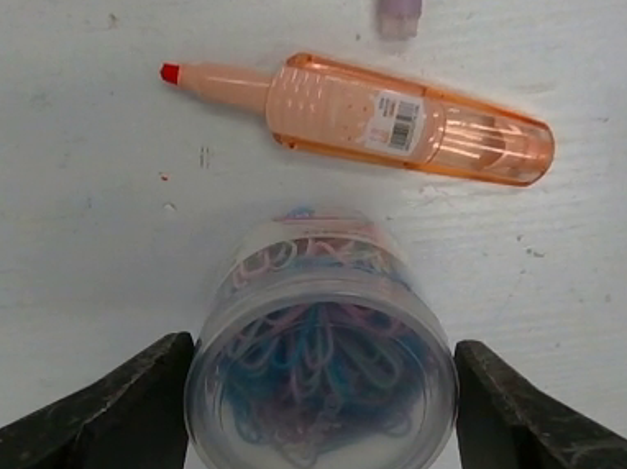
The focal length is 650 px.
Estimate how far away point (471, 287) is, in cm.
21.9
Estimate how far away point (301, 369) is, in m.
0.14
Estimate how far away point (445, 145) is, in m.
0.19
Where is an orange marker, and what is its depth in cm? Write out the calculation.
Location: (322, 105)
Edges: (163, 67), (549, 163)
Size in pixels = sqrt((549 - 163)**2 + (163 - 67)**2) = 398 px
Real size ~ 11.6 cm
Depth = focal length * real size / size in pixels = 650 * 11.6 / 398 = 18.9 cm
